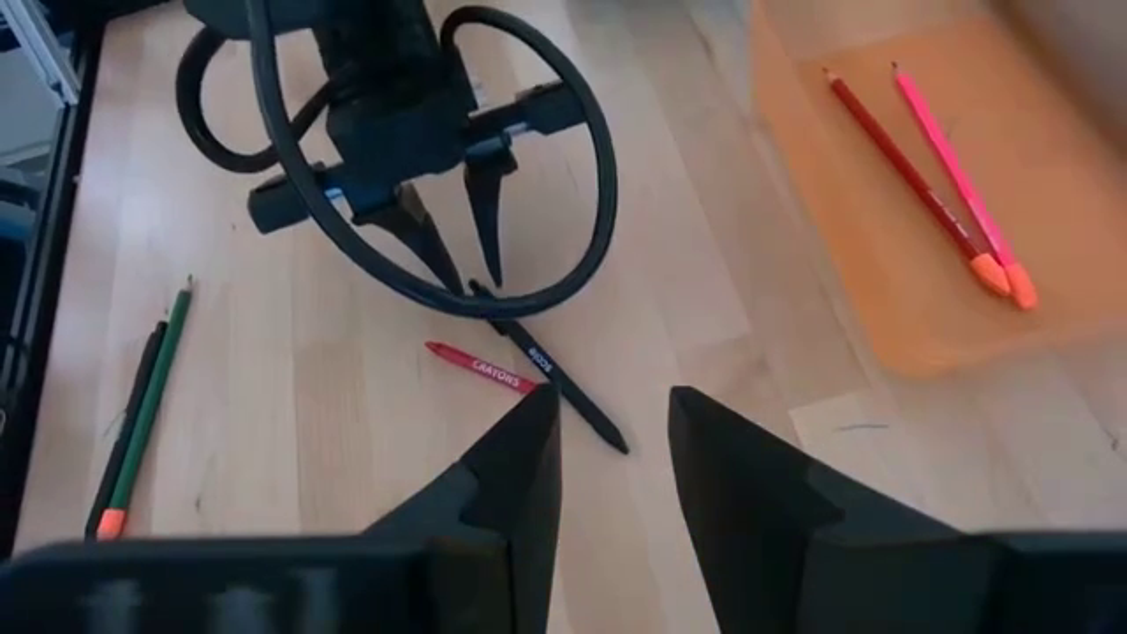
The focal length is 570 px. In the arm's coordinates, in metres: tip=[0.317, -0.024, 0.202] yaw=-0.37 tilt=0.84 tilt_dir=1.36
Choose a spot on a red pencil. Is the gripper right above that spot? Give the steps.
Red pencil: at (898, 150)
Where the gripper would land: (653, 528)
Gap right in the image: about 0.171 m
Gap up in the image: about 0.224 m
Image right, in the arm's axes = (cos(yaw), sin(yaw)) = (cos(-0.37), sin(-0.37)) = (0.932, -0.362)
Image up, in the arm's axes = (-sin(yaw), cos(yaw)) = (0.362, 0.932)
Move = gap right * image right + gap up * image up = 0.171 * (0.932, -0.362) + 0.224 * (0.362, 0.932) = (0.240, 0.147) m
Target = tip + move = (0.317, -0.024) + (0.240, 0.147) = (0.557, 0.123) m
Distance to move = sqrt(0.240^2 + 0.147^2) = 0.281 m
Lined up (within 0.02 m)? 0.281 >= 0.02, so no
